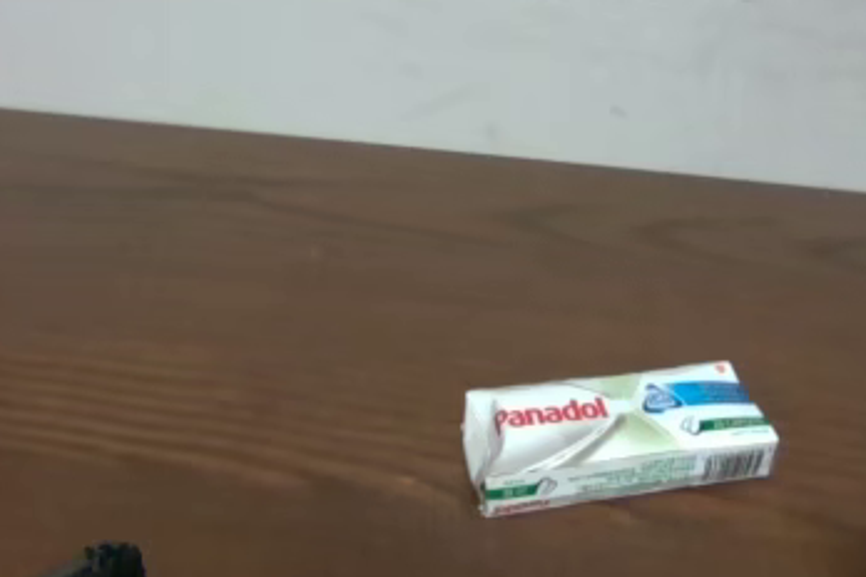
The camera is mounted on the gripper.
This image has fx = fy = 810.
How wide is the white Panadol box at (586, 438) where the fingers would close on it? 0.049 metres
